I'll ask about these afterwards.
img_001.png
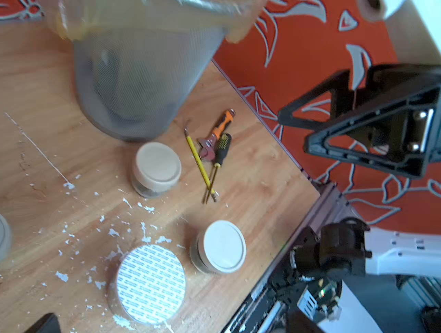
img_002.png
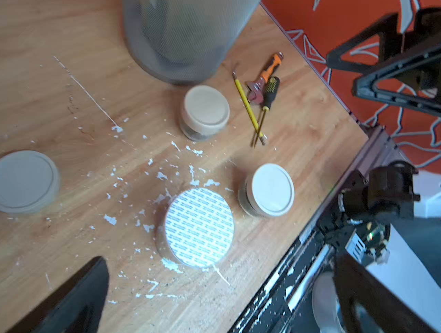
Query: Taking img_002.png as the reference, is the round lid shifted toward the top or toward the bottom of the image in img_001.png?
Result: toward the bottom
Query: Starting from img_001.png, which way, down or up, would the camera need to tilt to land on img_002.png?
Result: down
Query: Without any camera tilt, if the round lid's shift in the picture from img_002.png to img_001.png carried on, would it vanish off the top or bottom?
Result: bottom
